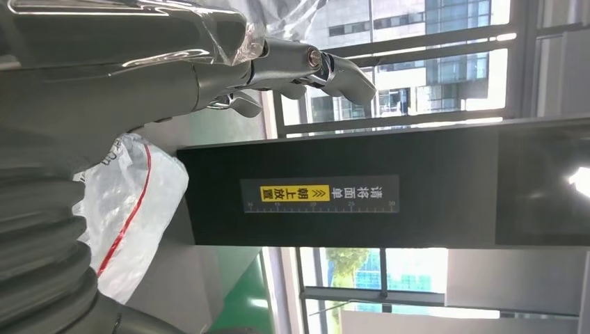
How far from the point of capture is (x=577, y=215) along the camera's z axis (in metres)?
0.33

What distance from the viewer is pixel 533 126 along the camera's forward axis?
0.31 meters

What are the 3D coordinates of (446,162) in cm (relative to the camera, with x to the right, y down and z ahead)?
(17.1, -0.8, 34.0)

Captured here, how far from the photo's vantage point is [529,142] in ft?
1.04

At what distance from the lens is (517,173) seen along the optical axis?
0.33 metres

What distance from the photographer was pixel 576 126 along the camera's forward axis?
1.006ft

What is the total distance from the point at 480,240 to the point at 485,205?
0.04m

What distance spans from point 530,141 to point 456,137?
75mm

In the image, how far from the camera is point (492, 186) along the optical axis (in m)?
0.33

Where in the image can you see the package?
[132, 208]

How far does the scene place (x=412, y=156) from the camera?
0.35 m

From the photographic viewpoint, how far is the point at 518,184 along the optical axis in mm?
329

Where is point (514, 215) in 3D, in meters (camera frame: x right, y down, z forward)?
(0.248, 0.052, 0.336)

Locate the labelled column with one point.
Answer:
(348, 191)

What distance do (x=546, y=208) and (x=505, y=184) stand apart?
5.2cm

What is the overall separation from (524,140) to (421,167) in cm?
10.7
